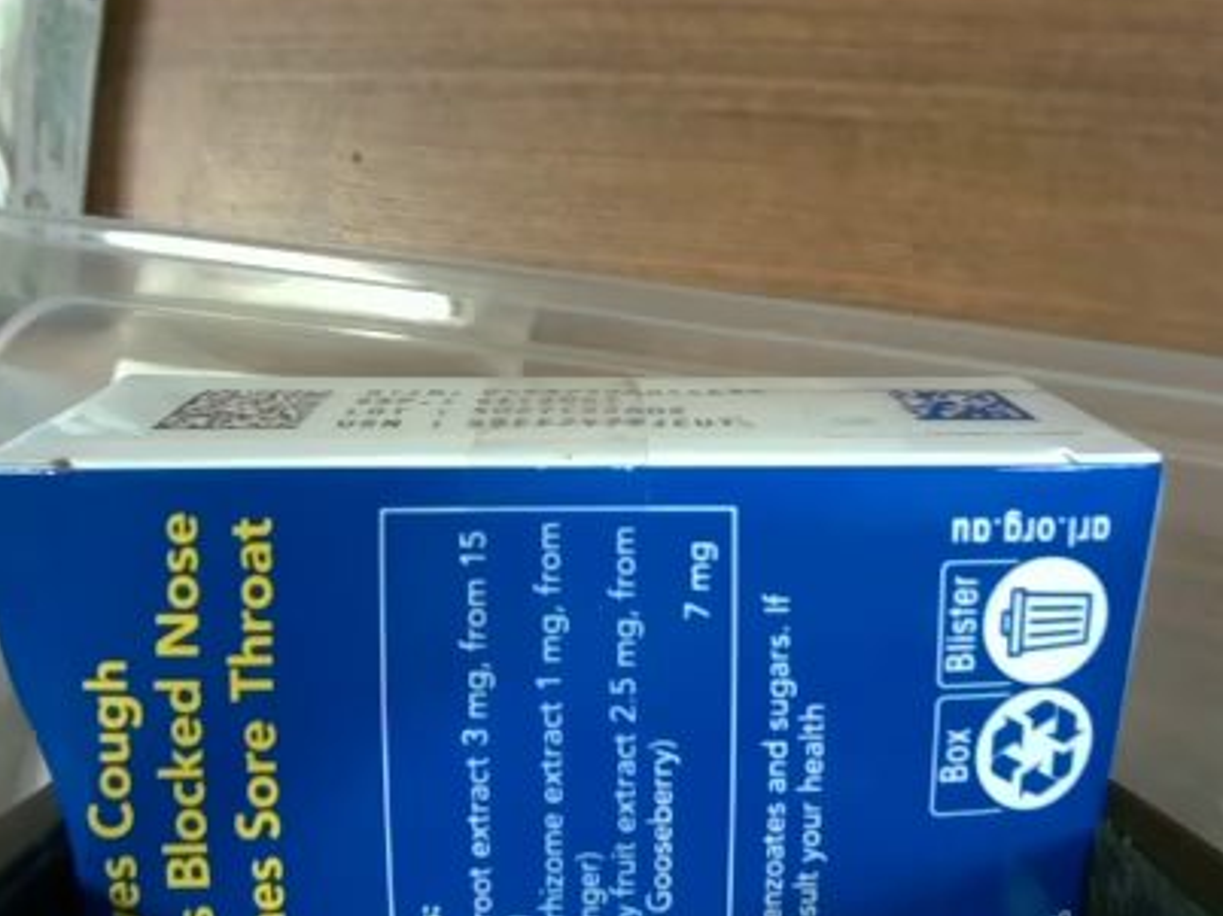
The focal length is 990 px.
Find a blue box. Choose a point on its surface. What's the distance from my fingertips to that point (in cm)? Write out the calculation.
Where the fingertips would meet: at (609, 761), depth ≈ 9.5 cm
Blue box: at (521, 661), depth ≈ 6.4 cm
Ahead = object depth − fingertip depth = 6.4 − 9.5 = -3.1 cm
Right of the fingertips ≈ -0.6 cm
Down from the fingertips ≈ -1.8 cm
Distance = √(ahead² + right² + down²) = √((-3.1)² + (-0.6)² + (-1.8)²) = 3.6 cm
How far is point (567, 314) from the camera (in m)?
0.23
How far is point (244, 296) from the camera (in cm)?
25.3
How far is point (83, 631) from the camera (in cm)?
6.3
